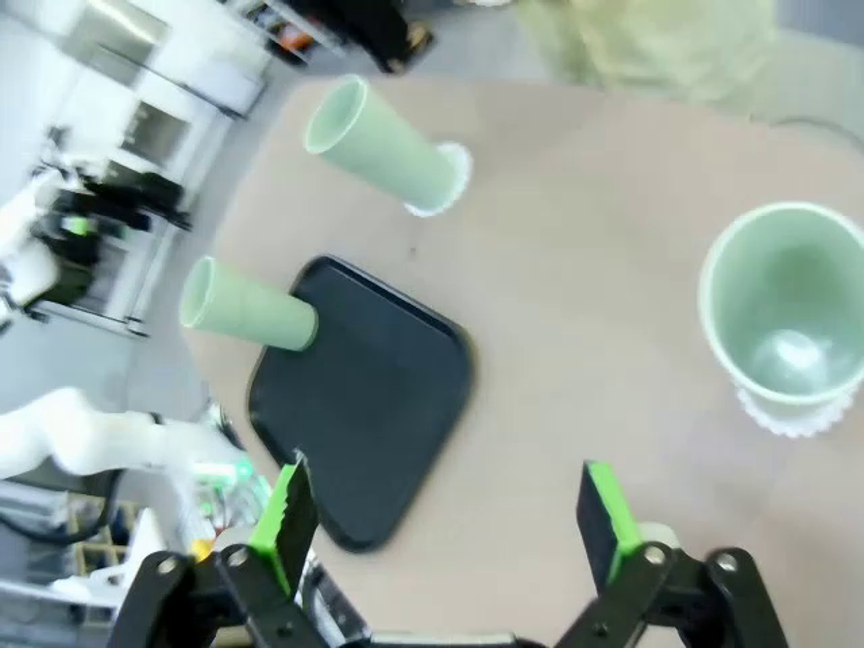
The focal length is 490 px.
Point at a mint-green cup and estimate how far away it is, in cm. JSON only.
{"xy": [223, 303], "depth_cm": 50.9}
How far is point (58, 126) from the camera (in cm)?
265.5
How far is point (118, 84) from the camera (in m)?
2.844
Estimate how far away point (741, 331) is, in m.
0.255
